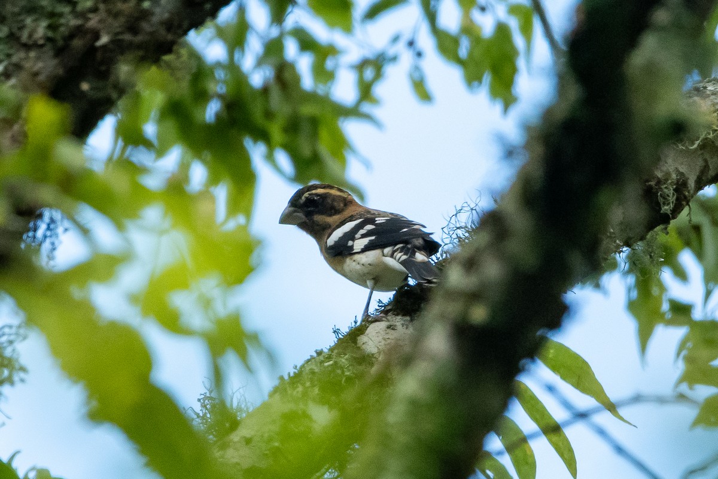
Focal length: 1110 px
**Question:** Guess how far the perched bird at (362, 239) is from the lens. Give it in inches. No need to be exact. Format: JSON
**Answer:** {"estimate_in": 35}

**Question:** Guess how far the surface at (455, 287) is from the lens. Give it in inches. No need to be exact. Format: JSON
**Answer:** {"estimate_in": 17}

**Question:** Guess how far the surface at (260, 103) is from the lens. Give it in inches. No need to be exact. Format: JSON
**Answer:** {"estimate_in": 30}

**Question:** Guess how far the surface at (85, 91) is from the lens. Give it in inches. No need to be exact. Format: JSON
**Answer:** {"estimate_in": 25}

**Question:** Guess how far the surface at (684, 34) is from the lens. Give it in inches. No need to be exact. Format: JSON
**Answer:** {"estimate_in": 16}

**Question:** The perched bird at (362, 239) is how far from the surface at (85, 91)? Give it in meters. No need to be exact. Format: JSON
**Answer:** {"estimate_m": 0.32}

